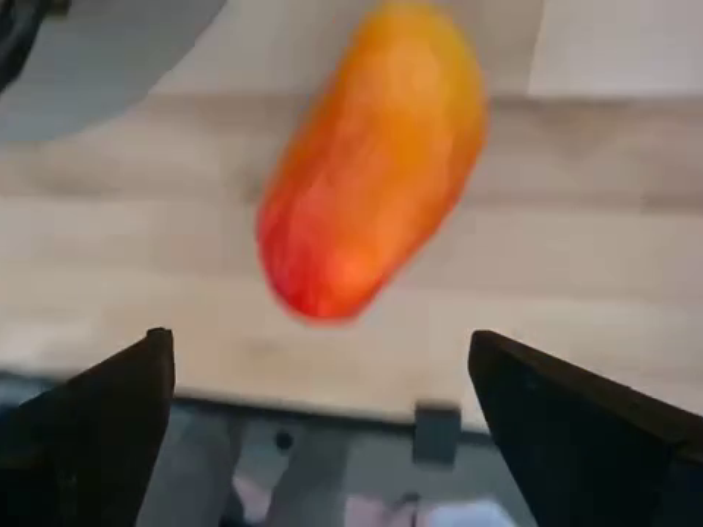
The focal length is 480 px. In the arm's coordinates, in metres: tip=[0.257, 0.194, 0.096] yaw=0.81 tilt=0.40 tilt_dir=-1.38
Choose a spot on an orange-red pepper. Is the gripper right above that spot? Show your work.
Orange-red pepper: at (369, 161)
Spot straight below the gripper: (358, 232)
Error right in the picture ≈ 0.001 m
Error up in the picture ≈ 0.021 m
Picture right, in the arm's axes = (cos(yaw), sin(yaw)) = (cos(0.81), sin(0.81)) = (0.689, 0.724)
Picture up, in the arm's axes = (-sin(yaw), cos(yaw)) = (-0.724, 0.689)
Move = error right × picture right + error up × picture up = 0.001 × (0.689, 0.724) + 0.021 × (-0.724, 0.689) = (-0.015, 0.015) m
New position = tip + move = (0.257, 0.194) + (-0.015, 0.015) = (0.242, 0.209) m
Distance to move = √((-0.015)² + 0.015²) = 0.021 m
Lined up (within 0.02 m)? 0.021 ≥ 0.02, so no
